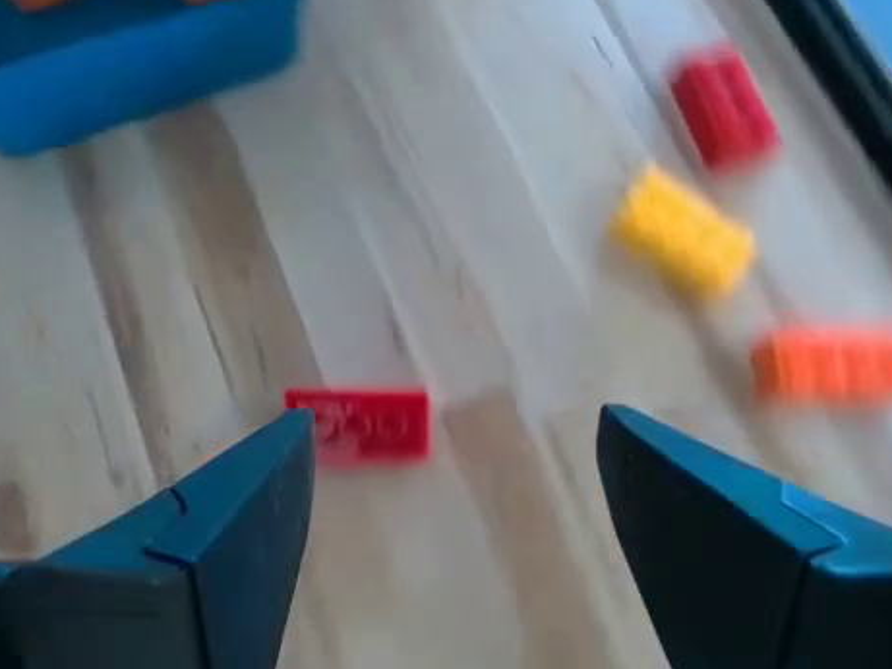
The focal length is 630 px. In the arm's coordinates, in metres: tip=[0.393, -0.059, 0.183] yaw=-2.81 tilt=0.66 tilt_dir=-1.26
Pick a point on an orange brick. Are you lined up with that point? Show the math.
Orange brick: at (821, 364)
Where the gripper would land if lowered straight down: (424, 485)
Gap right in the image ≈ 0.186 m
Gap up in the image ≈ 0.053 m
Image right, in the arm's axes = (cos(yaw), sin(yaw)) = (cos(-2.81), sin(-2.81)) = (-0.946, -0.326)
Image up, in the arm's axes = (-sin(yaw), cos(yaw)) = (0.326, -0.946)
Move = gap right · image right + gap up · image up = 0.186 · (-0.946, -0.326) + 0.053 · (0.326, -0.946) = (-0.159, -0.111) m
New position = tip + move = (0.393, -0.059) + (-0.159, -0.111) = (0.234, -0.170) m
Length of the move = √((-0.159)² + (-0.111)²) = 0.194 m
Lined up (within 0.02 m)? 0.194 ≥ 0.02, so no
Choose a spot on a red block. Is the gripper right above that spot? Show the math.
Red block: at (374, 422)
Where the gripper would land if lowered straight down: (424, 485)
Gap right in the image ≈ -0.023 m
Gap up in the image ≈ 0.026 m
Image right, in the arm's axes = (cos(yaw), sin(yaw)) = (cos(-2.81), sin(-2.81)) = (-0.946, -0.326)
Image up, in the arm's axes = (-sin(yaw), cos(yaw)) = (0.326, -0.946)
Move = gap right · image right + gap up · image up = -0.023 · (-0.946, -0.326) + 0.026 · (0.326, -0.946) = (0.030, -0.017) m
New position = tip + move = (0.393, -0.059) + (0.030, -0.017) = (0.423, -0.076) m
Length of the move = √(0.030² + (-0.017)²) = 0.034 m
Lined up (within 0.02 m)? 0.034 ≥ 0.02, so no
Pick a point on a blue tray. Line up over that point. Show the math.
Blue tray: at (41, 78)
Where the gripper would land if lowered straight down: (424, 485)
Gap right in the image ≈ -0.169 m
Gap up in the image ≈ 0.169 m
Image right, in the arm's axes = (cos(yaw), sin(yaw)) = (cos(-2.81), sin(-2.81)) = (-0.946, -0.326)
Image up, in the arm's axes = (-sin(yaw), cos(yaw)) = (0.326, -0.946)
Move = gap right · image right + gap up · image up = -0.169 · (-0.946, -0.326) + 0.169 · (0.326, -0.946) = (0.215, -0.105) m
New position = tip + move = (0.393, -0.059) + (0.215, -0.105) = (0.608, -0.164) m
Length of the move = √(0.215² + (-0.105)²) = 0.239 m
Lined up before moving (within 0.02 m)? 0.239 ≥ 0.02, so no
